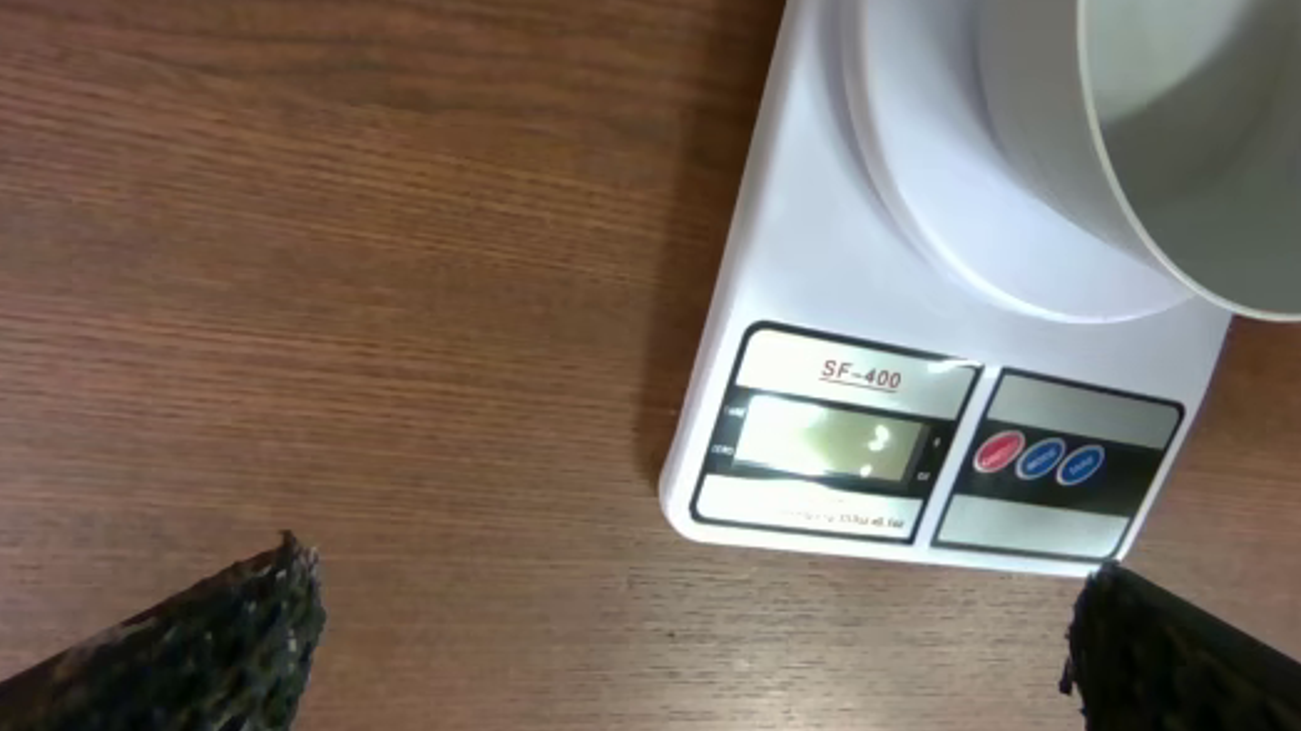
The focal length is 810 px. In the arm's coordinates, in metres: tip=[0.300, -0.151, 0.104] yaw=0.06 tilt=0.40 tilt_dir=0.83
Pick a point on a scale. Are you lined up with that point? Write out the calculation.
Scale: pixel (953, 366)
Where the gripper would land: (574, 372)
Offset right in the picture ≈ 0.096 m
Offset up in the picture ≈ 0.000 m
Picture right, in the arm's axes = (cos(yaw), sin(yaw)) = (cos(0.06), sin(0.06)) = (0.998, 0.060)
Picture up, in the arm's axes = (-sin(yaw), cos(yaw)) = (-0.060, 0.998)
Move = offset right × picture right + offset up × picture up = 0.096 × (0.998, 0.060) + 0.000 × (-0.060, 0.998) = (0.096, 0.006) m
Target = tip + move = (0.300, -0.151) + (0.096, 0.006) = (0.396, -0.145) m
Length of the move = √(0.096² + 0.006²) = 0.096 m
Lined up (within 0.02 m)? 0.096 ≥ 0.02, so no
